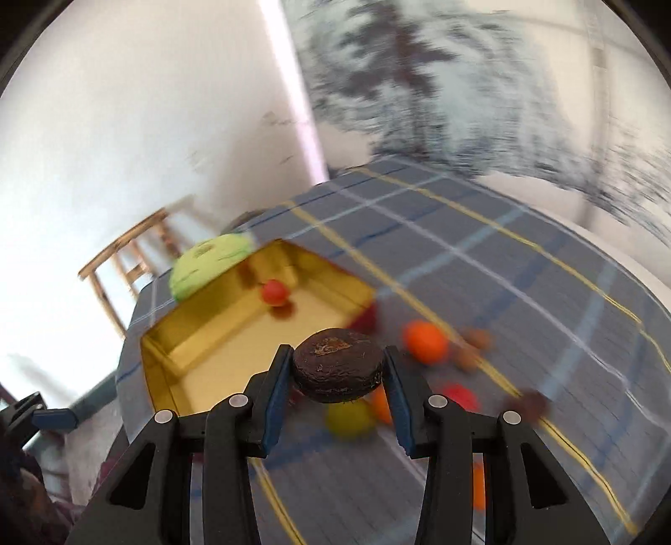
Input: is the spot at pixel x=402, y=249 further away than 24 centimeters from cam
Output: yes
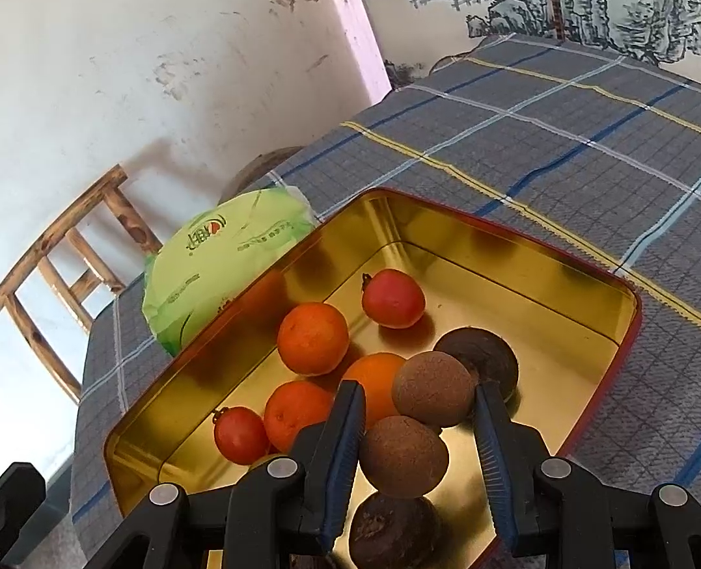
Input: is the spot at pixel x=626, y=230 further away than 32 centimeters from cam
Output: no
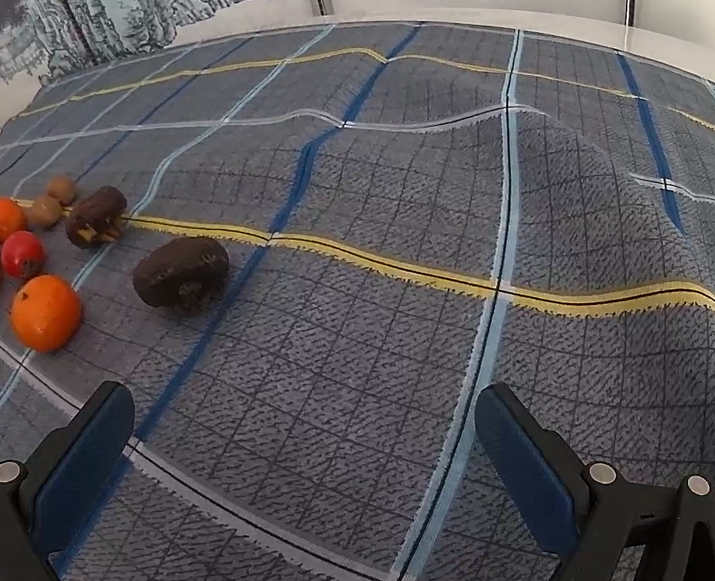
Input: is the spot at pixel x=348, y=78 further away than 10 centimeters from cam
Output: yes
